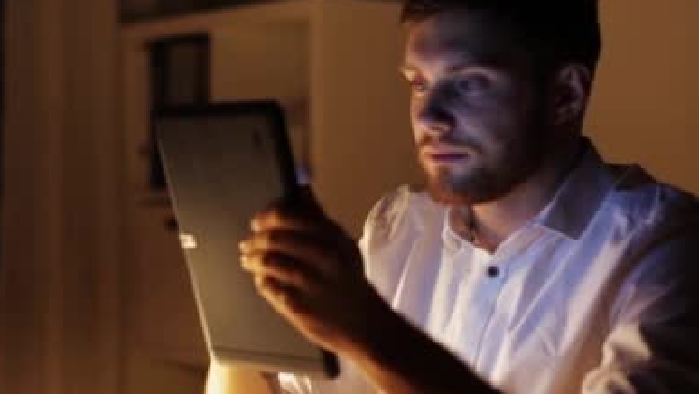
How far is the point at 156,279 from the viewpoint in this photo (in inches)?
137

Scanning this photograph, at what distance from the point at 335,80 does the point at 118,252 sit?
860 millimetres

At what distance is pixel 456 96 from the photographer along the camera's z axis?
1704mm

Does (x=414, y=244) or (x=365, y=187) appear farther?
(x=365, y=187)

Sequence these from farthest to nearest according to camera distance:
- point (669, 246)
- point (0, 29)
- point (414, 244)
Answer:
point (0, 29) → point (414, 244) → point (669, 246)

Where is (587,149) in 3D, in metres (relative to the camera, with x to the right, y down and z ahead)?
(0.29, -0.06, 1.81)

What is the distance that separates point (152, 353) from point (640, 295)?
6.87 ft

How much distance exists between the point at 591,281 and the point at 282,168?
483 millimetres

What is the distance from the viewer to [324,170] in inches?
121

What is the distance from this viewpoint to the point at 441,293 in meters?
1.88

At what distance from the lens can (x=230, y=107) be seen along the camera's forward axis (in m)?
1.41

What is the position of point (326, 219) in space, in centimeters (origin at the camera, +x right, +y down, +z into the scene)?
(-2, 2, 134)

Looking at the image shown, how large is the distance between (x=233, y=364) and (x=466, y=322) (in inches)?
13.8

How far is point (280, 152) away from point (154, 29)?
218cm

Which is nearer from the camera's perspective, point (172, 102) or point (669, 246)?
point (669, 246)

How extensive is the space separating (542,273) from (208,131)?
50 cm

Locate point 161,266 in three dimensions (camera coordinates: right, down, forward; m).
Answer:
(-0.44, 0.16, 3.46)

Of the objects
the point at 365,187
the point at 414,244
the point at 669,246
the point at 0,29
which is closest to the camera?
the point at 669,246

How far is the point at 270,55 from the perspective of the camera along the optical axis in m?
3.35

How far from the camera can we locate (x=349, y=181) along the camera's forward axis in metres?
3.08

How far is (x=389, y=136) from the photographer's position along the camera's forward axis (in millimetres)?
3168

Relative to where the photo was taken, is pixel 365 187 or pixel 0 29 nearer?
pixel 365 187

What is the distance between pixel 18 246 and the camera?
3.50 m
